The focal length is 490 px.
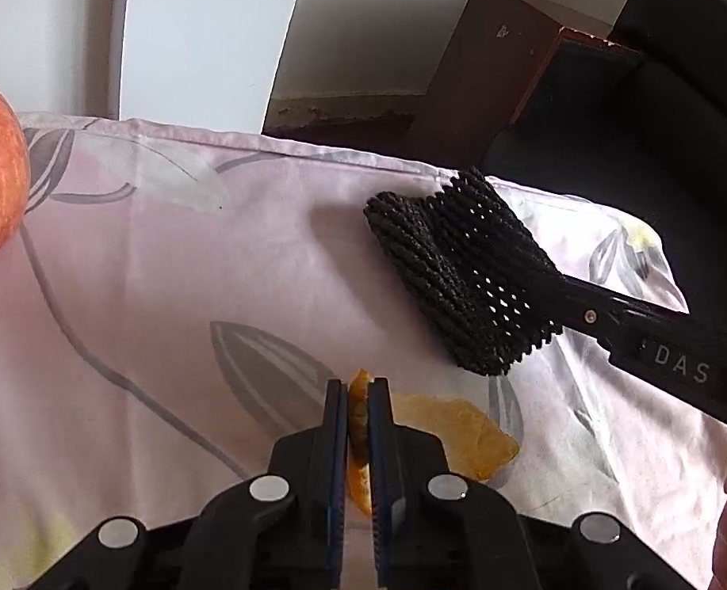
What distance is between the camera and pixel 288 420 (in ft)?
0.56

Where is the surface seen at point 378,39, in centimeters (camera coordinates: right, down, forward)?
(4.0, -64.7, 112.5)

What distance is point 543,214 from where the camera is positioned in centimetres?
29.0

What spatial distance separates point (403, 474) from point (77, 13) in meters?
0.79

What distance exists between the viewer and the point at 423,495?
7.8 cm

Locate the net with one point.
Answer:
(458, 262)

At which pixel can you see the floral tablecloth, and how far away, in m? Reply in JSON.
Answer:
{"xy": [86, 353], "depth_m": 0.157}

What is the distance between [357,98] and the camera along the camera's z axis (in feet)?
4.01

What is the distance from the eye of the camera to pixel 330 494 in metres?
0.08

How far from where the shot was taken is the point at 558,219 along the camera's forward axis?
0.964 ft

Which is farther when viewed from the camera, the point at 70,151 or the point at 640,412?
the point at 640,412

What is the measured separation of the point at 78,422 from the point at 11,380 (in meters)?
0.03

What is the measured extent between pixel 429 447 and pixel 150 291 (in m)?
0.14

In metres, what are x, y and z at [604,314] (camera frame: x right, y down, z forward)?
(0.091, 0.008, 0.170)

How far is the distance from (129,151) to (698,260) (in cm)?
81.4

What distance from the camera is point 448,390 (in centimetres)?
20.2

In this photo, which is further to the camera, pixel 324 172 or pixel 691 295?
pixel 691 295

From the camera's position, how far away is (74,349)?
0.510 ft

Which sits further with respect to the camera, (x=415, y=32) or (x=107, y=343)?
(x=415, y=32)
